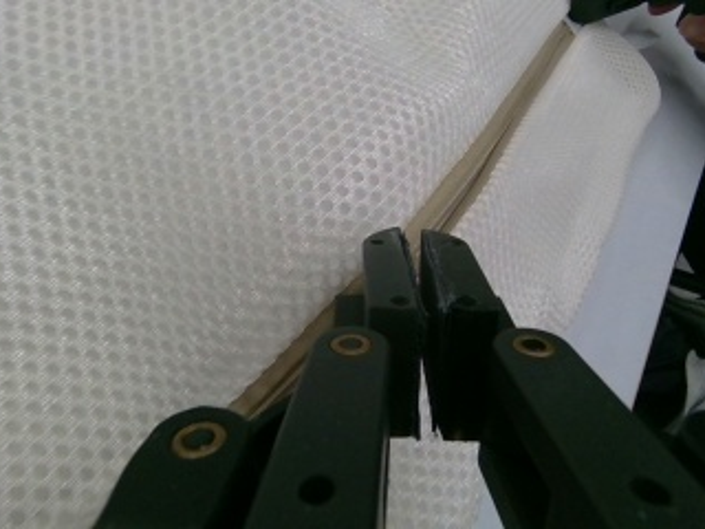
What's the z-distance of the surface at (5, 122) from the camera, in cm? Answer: 12.3 centimeters.
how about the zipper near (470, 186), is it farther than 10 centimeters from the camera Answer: Yes.
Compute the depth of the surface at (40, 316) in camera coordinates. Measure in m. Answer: 0.117 meters.
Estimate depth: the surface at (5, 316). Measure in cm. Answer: 11.3 centimeters.
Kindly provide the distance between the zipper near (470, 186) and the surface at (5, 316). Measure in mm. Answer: 155 millimeters.
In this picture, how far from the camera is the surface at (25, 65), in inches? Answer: 5.0 inches.
